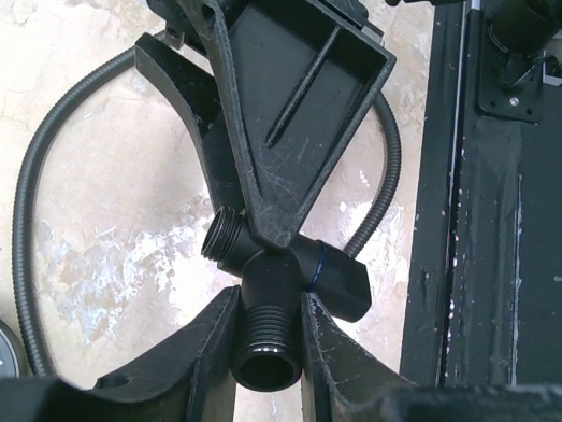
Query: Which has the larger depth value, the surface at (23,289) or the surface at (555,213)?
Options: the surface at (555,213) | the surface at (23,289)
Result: the surface at (555,213)
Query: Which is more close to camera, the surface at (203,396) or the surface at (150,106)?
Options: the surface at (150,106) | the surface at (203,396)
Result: the surface at (203,396)
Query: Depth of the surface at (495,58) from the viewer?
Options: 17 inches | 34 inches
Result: 17 inches
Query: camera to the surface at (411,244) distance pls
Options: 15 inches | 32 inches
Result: 15 inches
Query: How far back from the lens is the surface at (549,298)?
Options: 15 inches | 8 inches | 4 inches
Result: 15 inches
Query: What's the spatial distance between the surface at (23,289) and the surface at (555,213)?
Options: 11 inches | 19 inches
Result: 19 inches
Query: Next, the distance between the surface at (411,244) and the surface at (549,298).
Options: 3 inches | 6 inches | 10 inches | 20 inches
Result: 6 inches
